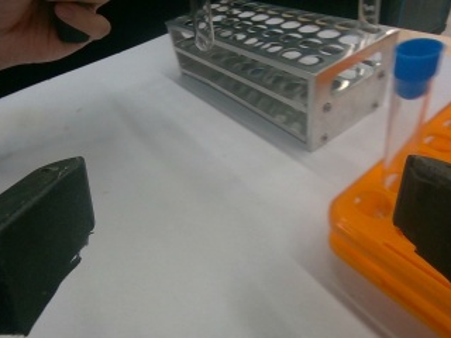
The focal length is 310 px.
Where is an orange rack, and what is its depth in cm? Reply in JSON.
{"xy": [369, 242], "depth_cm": 14.7}
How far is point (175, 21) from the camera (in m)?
0.376
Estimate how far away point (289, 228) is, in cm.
21.5
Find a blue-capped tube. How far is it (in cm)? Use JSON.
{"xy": [419, 51], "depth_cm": 11.5}
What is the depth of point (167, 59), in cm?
47.6
